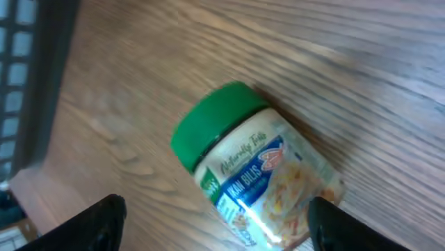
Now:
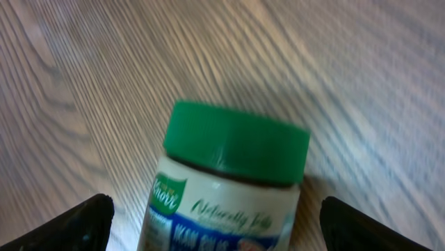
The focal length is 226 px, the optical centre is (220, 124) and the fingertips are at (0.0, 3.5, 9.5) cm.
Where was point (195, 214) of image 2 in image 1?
[227, 173]
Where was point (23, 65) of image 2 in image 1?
[99, 148]
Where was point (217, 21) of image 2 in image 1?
[193, 45]
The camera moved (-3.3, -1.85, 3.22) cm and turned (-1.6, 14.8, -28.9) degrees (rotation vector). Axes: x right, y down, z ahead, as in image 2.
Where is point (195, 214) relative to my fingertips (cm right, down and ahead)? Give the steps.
In image 1: (227, 173)
Lens distortion: small
With the camera's turn undone = (227, 173) rotated by (1.6, -14.8, 28.9) degrees = (146, 151)
Disparity in y = 151 - 214 = -63 px
Pixels from centre = 151 - 124 = 27 px
Depth = (focal length · move down - pixels from centre · move ahead) / disparity = (226 · (-1.85) - 27 · 3.22) / (-63) = (-418.1 - 86.94) / (-63) = -505.04 / (-63) = 8.0 cm
Right of the camera = (x - centre x) · depth / focal length = (195 - 220) · 8.0 / 226 = -0.9 cm
Down from the camera = (y - centre y) · depth / focal length = (214 - 124) · 8.0 / 226 = 3.2 cm
From the fingertips = (right, down, depth) - fingertips = (-0.9, 3.2, 8.0) - (0.0, 3.5, 9.5) = (-0.9, -0.3, -1.5) cm
Would the fingertips close on that exact spot? yes
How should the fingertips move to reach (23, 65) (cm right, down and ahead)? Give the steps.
In image 1: (99, 148)
Lens distortion: small
With the camera's turn undone = (99, 148) rotated by (1.6, -14.8, 28.9) degrees = (18, 56)
Disparity in y = 56 - 65 = -9 px, too small to triangulate
Depth by eye ≈ 20.1 cm
Right of the camera ≈ -17.8 cm
Down from the camera ≈ -5.3 cm
From the fingertips = (right, down, depth) - fingertips = (-17.8, -5.3, 20.1) - (0.0, 3.5, 9.5) = (-17.8, -8.8, 10.6) cm
Would the fingertips close on that exact spot? no
